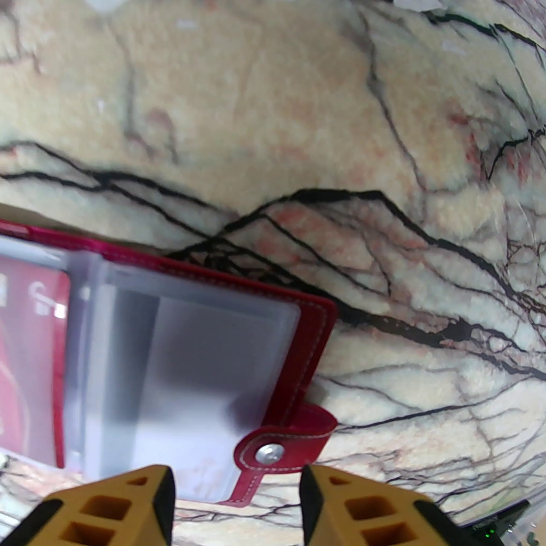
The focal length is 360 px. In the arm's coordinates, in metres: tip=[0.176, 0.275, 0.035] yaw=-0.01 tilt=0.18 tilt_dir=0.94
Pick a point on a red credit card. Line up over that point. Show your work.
Red credit card: pixel (5, 307)
Going straight down, the gripper lands at: (240, 401)
Offset right in the picture ≈ -0.074 m
Offset up in the picture ≈ 0.036 m
Picture right, in the arm's axes = (cos(yaw), sin(yaw)) = (cos(-0.01), sin(-0.01)) = (1.000, -0.010)
Picture up, in the arm's axes = (-sin(yaw), cos(yaw)) = (0.010, 1.000)
Move = offset right × picture right + offset up × picture up = -0.074 × (1.000, -0.010) + 0.036 × (0.010, 1.000) = (-0.074, 0.037) m
Target = tip + move = (0.176, 0.275) + (-0.074, 0.037) = (0.102, 0.312) m
Length of the move = √((-0.074)² + 0.037²) = 0.083 m
Lined up to begin with (within 0.02 m)? 0.083 ≥ 0.02, so no
